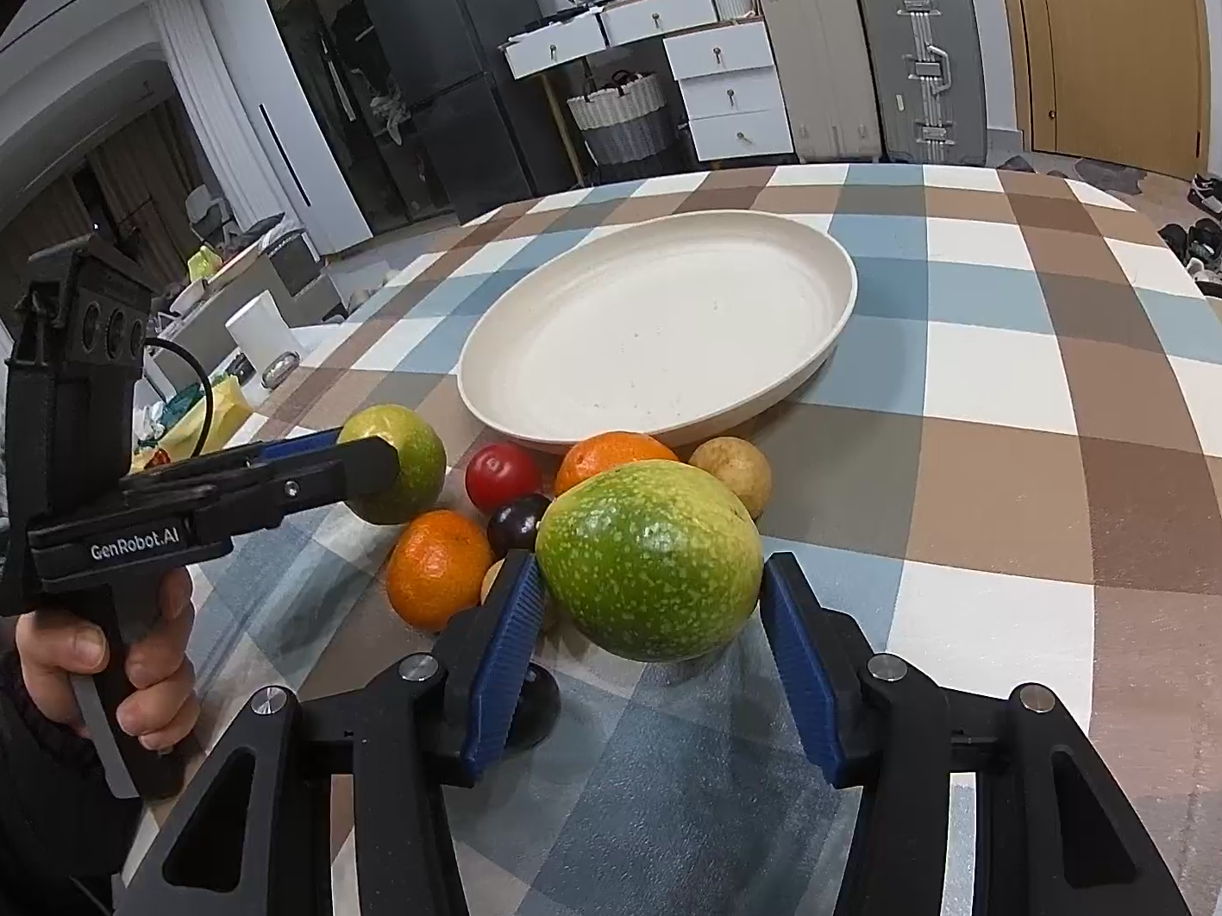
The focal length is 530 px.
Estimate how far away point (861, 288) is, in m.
0.259
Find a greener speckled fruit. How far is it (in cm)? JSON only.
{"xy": [648, 555], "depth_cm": 10.5}
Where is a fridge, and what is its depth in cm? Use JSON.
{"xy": [465, 95], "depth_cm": 188.2}
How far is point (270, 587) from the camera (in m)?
0.220
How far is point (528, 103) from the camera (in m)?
1.948
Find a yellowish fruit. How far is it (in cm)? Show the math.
Location: (734, 461)
Edges: (707, 441), (770, 496)
Apparent span = sqrt((770 - 707)^2 + (496 - 441)^2) = 84 px
Physical span ≈ 2.7 cm
Distance = focal length * physical span / apparent span = 530 * 2.7 / 84 = 17.0 cm
